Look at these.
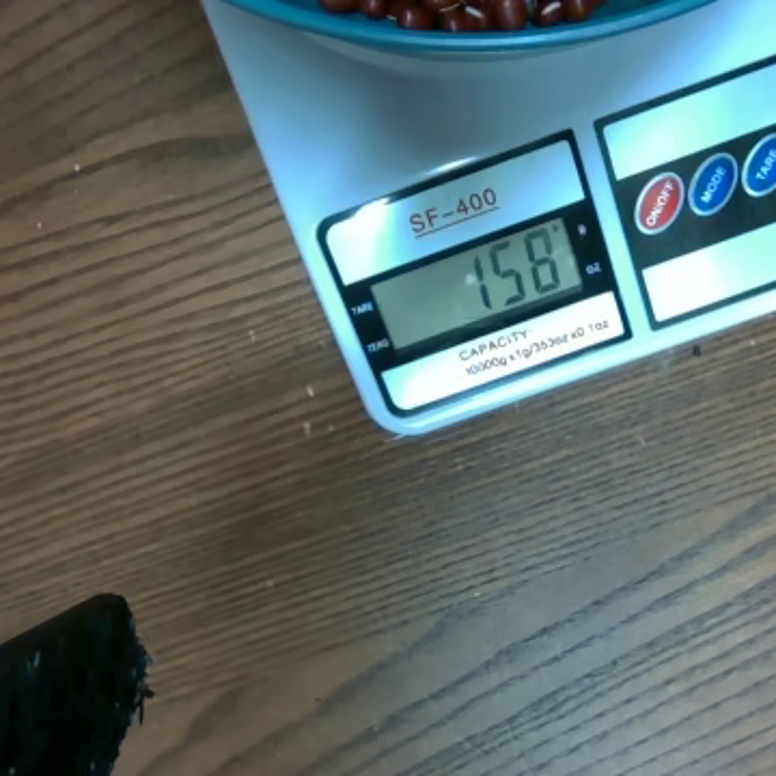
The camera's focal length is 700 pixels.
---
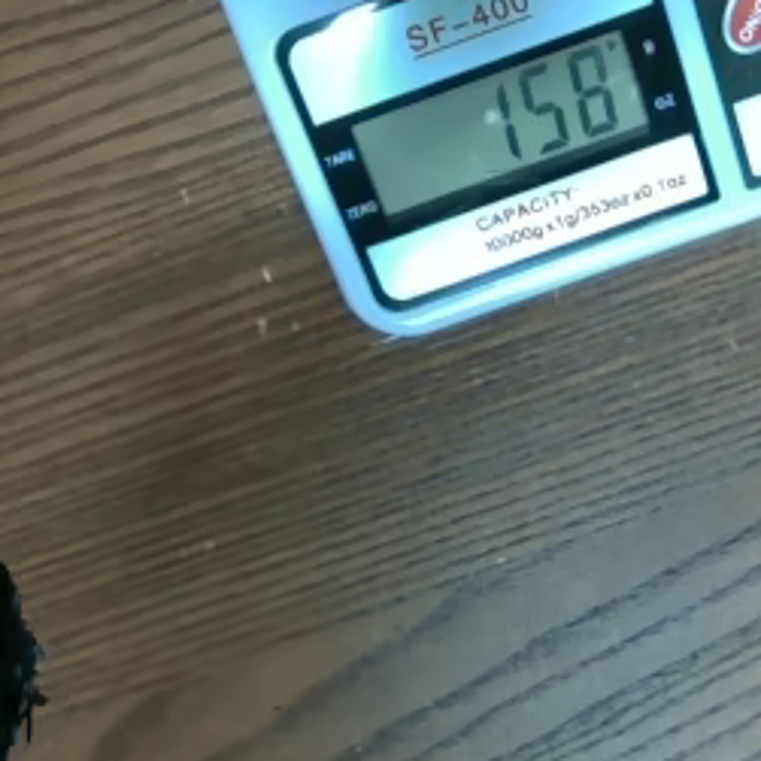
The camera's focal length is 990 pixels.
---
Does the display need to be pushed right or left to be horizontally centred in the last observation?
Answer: left
